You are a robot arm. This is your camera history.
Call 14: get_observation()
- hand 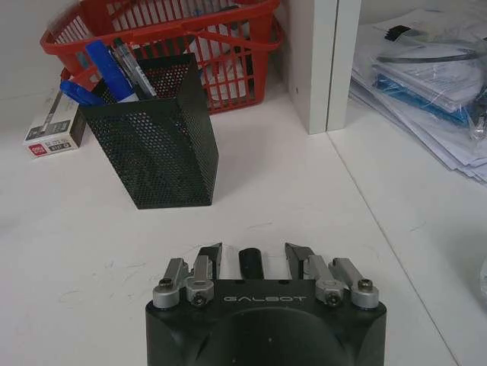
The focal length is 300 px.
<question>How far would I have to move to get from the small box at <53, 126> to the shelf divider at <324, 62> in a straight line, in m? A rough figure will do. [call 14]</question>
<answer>0.32 meters</answer>
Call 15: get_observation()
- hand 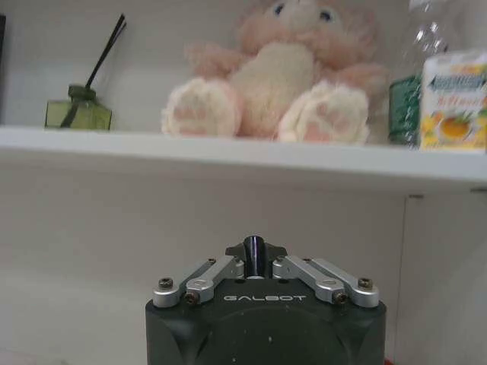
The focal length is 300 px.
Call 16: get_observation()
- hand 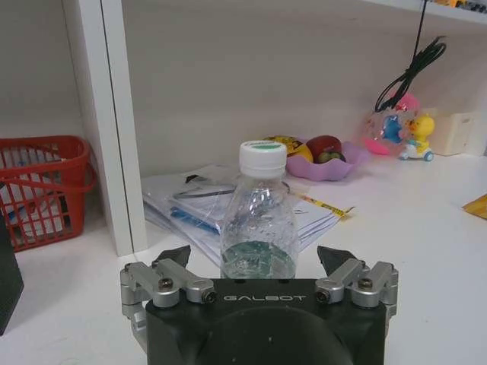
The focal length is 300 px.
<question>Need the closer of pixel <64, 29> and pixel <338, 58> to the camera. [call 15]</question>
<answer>pixel <338, 58></answer>
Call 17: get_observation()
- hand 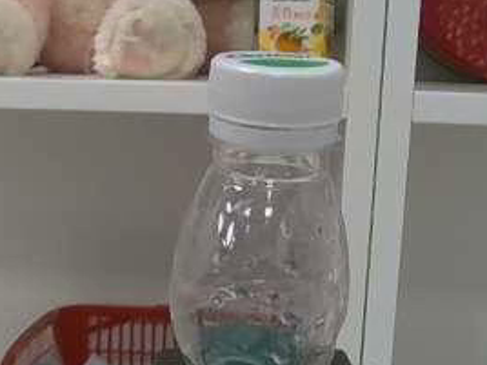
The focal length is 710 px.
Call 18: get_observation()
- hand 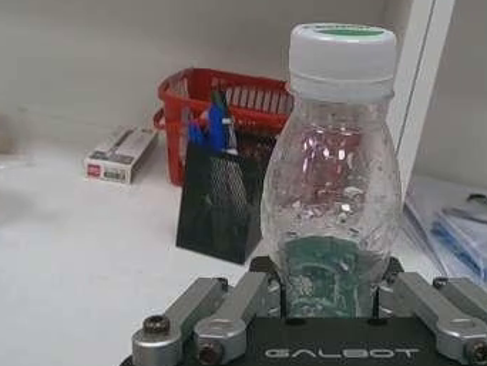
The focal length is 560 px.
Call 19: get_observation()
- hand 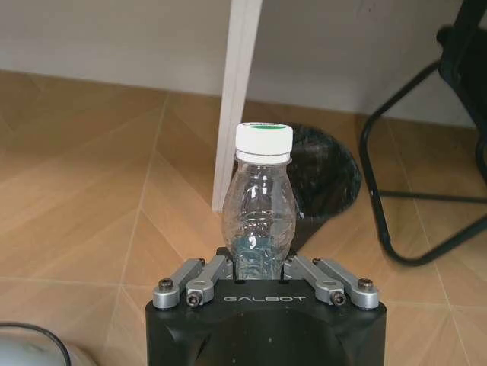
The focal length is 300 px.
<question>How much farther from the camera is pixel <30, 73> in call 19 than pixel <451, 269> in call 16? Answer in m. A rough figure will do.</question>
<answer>0.65 meters</answer>
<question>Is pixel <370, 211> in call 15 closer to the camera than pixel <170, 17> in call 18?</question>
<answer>yes</answer>
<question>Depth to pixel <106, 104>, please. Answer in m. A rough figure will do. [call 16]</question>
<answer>0.31 meters</answer>
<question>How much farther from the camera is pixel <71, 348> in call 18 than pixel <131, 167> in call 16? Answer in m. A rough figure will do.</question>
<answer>0.07 meters</answer>
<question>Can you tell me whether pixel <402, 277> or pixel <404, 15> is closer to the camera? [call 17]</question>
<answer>pixel <404, 15></answer>
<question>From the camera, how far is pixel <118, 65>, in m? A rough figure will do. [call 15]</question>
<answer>0.46 meters</answer>
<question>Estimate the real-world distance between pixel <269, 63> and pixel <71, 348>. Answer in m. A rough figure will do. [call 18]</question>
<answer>0.48 meters</answer>
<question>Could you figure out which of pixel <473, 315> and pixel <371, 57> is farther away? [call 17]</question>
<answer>pixel <473, 315></answer>
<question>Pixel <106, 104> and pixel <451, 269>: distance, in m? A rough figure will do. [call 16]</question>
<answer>0.45 meters</answer>
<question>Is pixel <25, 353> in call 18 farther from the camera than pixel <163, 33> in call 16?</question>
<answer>no</answer>
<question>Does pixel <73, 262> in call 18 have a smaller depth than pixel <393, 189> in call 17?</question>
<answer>no</answer>
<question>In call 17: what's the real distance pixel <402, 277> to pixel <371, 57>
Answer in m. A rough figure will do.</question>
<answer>0.32 meters</answer>
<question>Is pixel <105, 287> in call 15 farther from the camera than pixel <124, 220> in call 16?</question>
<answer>yes</answer>
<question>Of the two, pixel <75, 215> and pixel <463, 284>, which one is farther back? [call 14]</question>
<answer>pixel <75, 215></answer>
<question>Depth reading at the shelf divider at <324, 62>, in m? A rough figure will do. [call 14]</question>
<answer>0.26 meters</answer>
